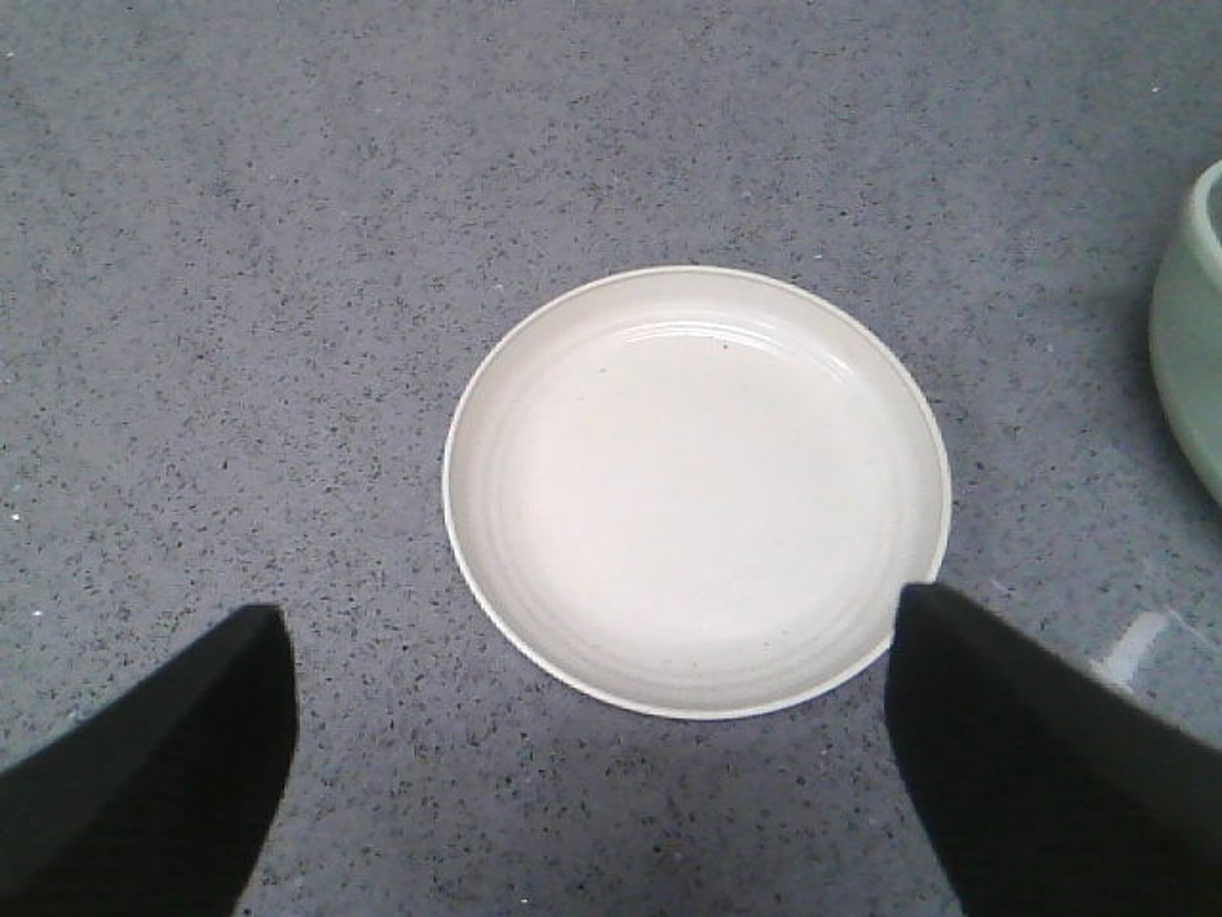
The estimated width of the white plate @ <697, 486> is 193 millimetres.
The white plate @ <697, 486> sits 389 millimetres from the camera.
